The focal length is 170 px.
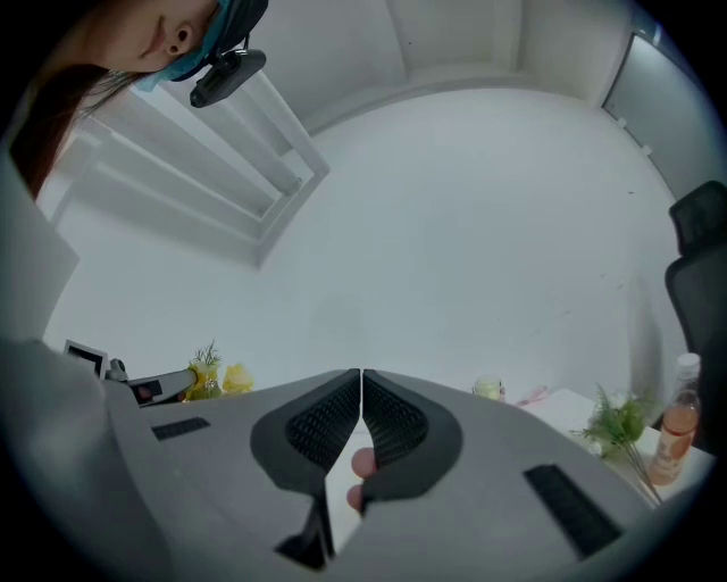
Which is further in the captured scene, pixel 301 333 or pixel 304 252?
pixel 304 252

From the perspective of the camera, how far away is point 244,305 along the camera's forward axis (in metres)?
0.733

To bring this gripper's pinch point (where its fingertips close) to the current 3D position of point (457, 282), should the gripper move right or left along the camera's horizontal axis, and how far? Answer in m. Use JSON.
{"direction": "right", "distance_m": 0.320}

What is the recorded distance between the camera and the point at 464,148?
2.030 ft

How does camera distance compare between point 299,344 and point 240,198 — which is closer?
point 299,344

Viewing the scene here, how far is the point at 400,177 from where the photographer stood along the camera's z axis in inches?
27.22

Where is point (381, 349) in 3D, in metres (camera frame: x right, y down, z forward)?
(0.059, 0.219, 0.576)

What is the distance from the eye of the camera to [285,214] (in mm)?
884

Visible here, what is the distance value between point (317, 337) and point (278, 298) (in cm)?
28.6

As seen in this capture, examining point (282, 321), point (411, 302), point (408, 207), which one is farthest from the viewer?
point (282, 321)

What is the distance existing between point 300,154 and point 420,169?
23.19 inches

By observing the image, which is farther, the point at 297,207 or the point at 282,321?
the point at 297,207

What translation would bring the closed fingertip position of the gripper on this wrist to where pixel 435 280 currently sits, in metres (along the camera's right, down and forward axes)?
(0.251, -0.075, 0.455)

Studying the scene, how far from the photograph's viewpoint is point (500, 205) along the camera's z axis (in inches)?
20.70

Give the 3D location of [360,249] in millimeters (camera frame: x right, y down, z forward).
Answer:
(-15, -150, 680)

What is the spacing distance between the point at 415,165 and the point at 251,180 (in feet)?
2.864

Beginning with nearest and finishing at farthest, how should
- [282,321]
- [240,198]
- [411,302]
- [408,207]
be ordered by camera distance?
[411,302]
[408,207]
[282,321]
[240,198]

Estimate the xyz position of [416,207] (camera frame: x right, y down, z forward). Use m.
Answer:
(0.209, -0.318, 0.638)

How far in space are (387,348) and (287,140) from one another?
99.5 centimetres

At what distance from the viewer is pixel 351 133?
0.880 meters

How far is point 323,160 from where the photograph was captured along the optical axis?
780mm

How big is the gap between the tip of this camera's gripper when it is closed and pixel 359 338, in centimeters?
52.0

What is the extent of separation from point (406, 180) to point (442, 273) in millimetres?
451

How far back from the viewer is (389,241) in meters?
0.646

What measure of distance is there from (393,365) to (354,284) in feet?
1.068

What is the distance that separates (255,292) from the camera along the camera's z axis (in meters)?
0.813

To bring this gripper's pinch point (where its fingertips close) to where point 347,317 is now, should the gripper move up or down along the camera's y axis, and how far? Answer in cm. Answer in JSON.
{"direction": "down", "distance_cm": 6.4}
